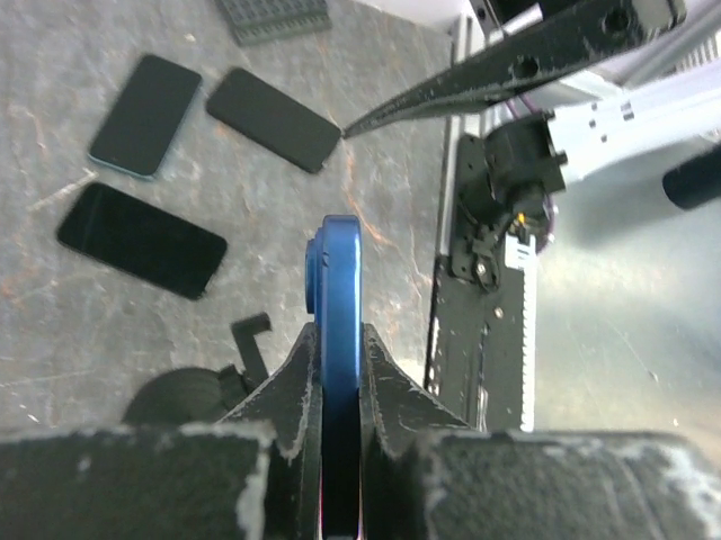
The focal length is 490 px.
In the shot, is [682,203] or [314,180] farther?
[682,203]

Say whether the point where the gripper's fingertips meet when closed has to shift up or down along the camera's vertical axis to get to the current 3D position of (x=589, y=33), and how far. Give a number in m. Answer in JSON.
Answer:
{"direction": "up", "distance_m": 0.099}

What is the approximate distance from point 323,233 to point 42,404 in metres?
0.419

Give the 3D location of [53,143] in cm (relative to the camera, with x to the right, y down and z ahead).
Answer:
(-30.1, -12.4, 47.0)

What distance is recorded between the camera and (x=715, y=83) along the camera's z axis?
1.351ft

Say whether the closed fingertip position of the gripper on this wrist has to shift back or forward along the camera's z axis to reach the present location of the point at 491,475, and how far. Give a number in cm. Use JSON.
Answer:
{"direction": "back", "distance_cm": 11.6}

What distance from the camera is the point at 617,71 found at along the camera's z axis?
0.762 metres

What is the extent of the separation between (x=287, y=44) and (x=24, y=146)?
31.4 centimetres

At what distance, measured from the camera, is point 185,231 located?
18.85 inches

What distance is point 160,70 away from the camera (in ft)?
1.714

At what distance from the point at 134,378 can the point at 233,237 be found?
0.163 m

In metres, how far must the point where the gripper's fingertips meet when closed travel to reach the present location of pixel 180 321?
0.351

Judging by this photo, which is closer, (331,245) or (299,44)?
(331,245)

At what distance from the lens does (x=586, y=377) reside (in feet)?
1.896

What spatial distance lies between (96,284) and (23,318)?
6.4cm

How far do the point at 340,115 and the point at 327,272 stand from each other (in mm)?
528

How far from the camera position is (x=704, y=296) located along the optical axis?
0.680 meters

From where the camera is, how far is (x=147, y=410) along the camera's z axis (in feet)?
1.360

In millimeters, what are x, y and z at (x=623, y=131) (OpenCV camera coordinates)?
(237, -125, 440)

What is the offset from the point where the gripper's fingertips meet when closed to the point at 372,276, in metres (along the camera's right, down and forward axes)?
(0.017, -0.012, 0.385)

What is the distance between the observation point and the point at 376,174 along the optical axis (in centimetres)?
57.7

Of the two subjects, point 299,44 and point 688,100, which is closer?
point 688,100

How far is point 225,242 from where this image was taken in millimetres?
488

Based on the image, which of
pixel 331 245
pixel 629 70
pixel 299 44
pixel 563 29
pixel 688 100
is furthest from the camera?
pixel 629 70

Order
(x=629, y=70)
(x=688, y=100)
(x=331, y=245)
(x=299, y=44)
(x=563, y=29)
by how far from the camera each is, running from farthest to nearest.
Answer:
(x=629, y=70) → (x=299, y=44) → (x=688, y=100) → (x=563, y=29) → (x=331, y=245)

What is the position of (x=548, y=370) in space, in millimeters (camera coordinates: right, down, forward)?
(217, 117, 564)

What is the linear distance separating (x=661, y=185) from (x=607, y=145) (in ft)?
1.172
